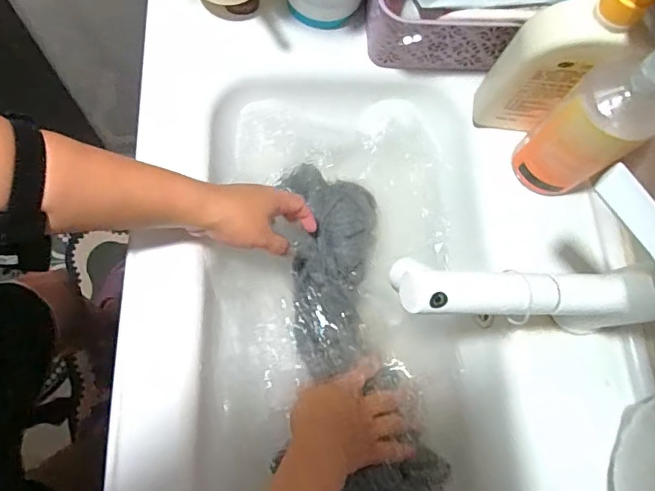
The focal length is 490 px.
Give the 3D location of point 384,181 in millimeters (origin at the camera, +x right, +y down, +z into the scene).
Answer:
(66, -77, 594)

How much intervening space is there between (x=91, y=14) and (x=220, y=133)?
0.292m

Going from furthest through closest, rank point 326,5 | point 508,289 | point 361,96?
1. point 361,96
2. point 326,5
3. point 508,289

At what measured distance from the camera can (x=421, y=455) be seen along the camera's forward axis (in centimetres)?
53.0

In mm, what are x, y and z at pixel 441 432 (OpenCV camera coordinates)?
(113, 189, 541)

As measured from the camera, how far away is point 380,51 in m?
0.514

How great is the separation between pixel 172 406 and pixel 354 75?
1.280ft

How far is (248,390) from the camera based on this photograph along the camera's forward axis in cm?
52.9

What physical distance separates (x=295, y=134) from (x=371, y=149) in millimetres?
92

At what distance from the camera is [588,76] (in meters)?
0.414

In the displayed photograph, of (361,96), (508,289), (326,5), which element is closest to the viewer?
(508,289)

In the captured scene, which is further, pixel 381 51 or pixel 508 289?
pixel 381 51

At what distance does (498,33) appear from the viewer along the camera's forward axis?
480 mm

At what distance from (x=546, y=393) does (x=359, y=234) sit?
0.236 m

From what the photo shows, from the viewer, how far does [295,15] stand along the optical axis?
519mm

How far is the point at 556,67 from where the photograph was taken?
0.431 metres

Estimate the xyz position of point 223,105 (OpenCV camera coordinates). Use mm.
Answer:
(-122, -164, 556)

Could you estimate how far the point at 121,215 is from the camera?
0.360 metres

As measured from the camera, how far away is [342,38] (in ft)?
1.772

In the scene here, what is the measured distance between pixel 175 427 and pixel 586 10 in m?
0.479

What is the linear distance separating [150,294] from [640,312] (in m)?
0.390

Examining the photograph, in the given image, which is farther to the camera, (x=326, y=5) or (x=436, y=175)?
(x=436, y=175)

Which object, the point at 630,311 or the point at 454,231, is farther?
the point at 454,231
